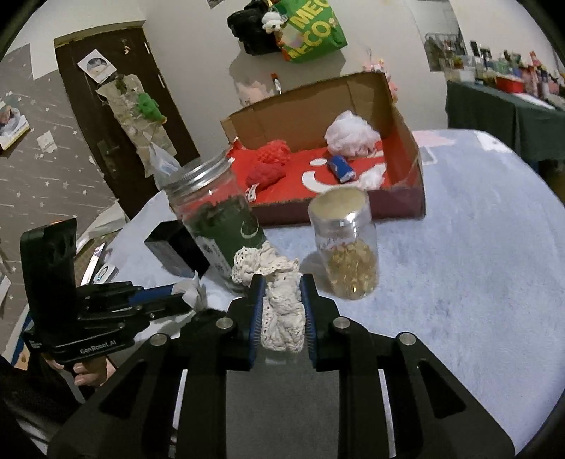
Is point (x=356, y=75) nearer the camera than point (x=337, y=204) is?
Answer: nope
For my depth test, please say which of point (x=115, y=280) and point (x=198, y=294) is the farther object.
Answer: point (x=115, y=280)
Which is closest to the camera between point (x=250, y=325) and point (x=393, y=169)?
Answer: point (x=250, y=325)
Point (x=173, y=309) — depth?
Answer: 6.4 inches
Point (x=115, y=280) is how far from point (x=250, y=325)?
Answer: 16.1 inches
